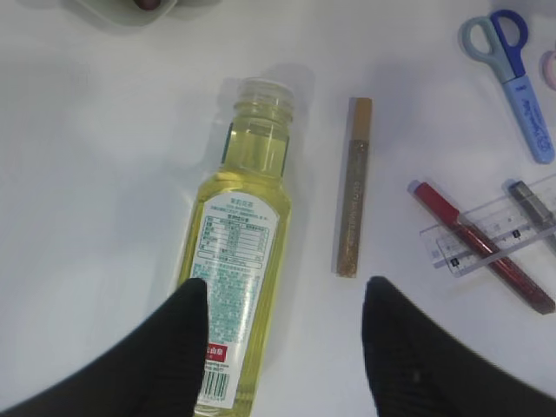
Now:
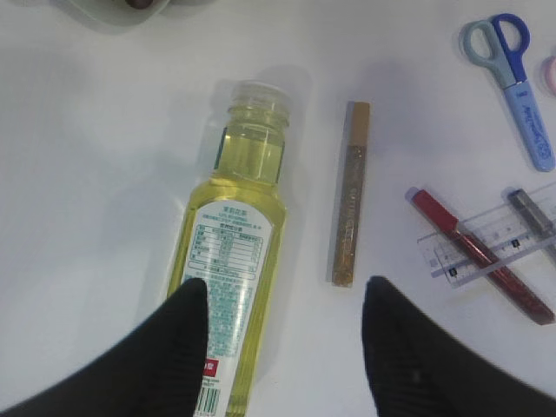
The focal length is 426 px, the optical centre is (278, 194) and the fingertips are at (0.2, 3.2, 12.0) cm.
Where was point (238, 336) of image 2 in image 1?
[246, 323]
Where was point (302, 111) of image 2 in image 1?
[306, 108]
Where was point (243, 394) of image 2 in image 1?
[251, 382]
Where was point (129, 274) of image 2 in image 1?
[139, 267]
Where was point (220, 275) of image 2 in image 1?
[228, 264]
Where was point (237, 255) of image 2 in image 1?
[244, 245]
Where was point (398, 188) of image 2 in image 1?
[400, 180]
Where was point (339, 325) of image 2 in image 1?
[343, 315]
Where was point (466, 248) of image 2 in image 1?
[468, 238]
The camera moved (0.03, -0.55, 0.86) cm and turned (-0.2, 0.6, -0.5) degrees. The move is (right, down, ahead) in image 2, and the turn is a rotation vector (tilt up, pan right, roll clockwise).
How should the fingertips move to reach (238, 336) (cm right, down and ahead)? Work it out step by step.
Same point in image 1: (246, 323)
Lens distortion: small
With the camera's turn undone = (246, 323) rotated by (0.2, -0.6, 0.5) degrees = (240, 321)
Parallax in y = 321 − 336 = -15 px
Pixels from centre = 321 − 194 = 127 px
Depth = (focal length × move down − pixels from centre × move ahead) ÷ parallax = (426 × (-0.55) − 127 × 0.86) ÷ (-15) = (-234.3 − 109.22) ÷ (-15) = -343.52 ÷ (-15) = 22.9 cm
Right of the camera = (x − centre x) × depth ÷ focal length = (238 − 278) × 22.9 ÷ 426 = -2.2 cm
Down from the camera = (y − centre y) × depth ÷ focal length = (336 − 194) × 22.9 ÷ 426 = 7.6 cm
Offset = (right, down, depth) − fingertips = (-2.2, 7.6, 22.9) − (0.2, 3.2, 12.0) = (-2.4, 4.4, 10.9) cm
If I closed now, would that point be between the fingertips? no
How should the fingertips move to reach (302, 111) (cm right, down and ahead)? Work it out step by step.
Same point in image 1: (306, 108)
Lens distortion: small
With the camera's turn undone = (306, 108) rotated by (0.2, -0.6, 0.5) degrees = (302, 107)
Parallax in y = 107 − 111 = -4 px, too small to triangulate
Depth by eye ≈ 31.1 cm
Right of the camera = (x − centre x) × depth ÷ focal length = (302 − 278) × 31.1 ÷ 426 = 1.8 cm
Down from the camera = (y − centre y) × depth ÷ focal length = (111 − 194) × 31.1 ÷ 426 = -6.1 cm
Offset = (right, down, depth) − fingertips = (1.8, -6.1, 31.1) − (0.2, 3.2, 12.0) = (1.6, -9.3, 19.1) cm
If I closed now, would that point be between the fingertips? no
